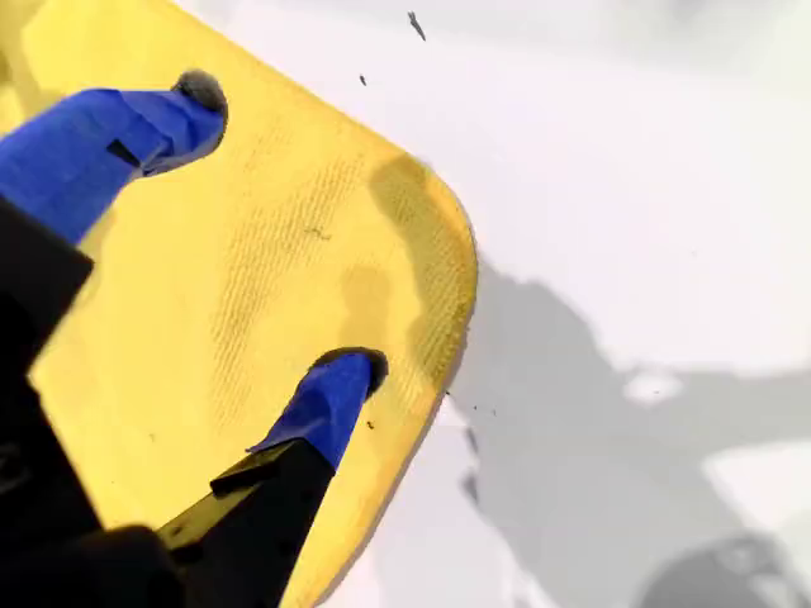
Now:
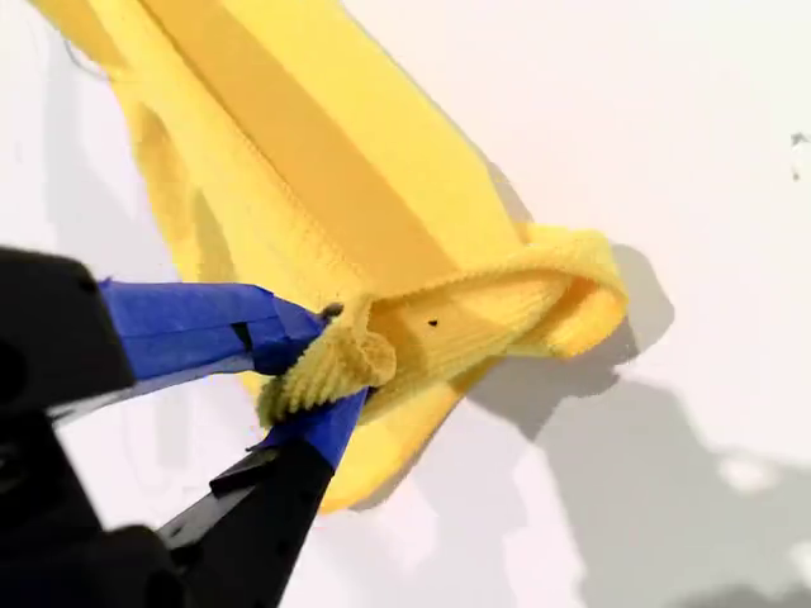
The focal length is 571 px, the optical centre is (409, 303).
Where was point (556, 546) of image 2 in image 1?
out of view
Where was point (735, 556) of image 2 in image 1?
out of view
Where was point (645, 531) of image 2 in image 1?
out of view
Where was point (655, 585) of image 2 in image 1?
out of view
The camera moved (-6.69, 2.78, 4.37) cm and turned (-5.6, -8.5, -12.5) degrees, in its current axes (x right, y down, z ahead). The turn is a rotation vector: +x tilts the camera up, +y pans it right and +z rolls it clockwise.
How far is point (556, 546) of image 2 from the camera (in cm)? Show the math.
Match in image 1: out of view, so can't triangulate
Depth ≈ 20.5 cm
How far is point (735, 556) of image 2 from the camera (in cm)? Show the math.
Match in image 1: out of view, so can't triangulate
Depth ≈ 16.6 cm
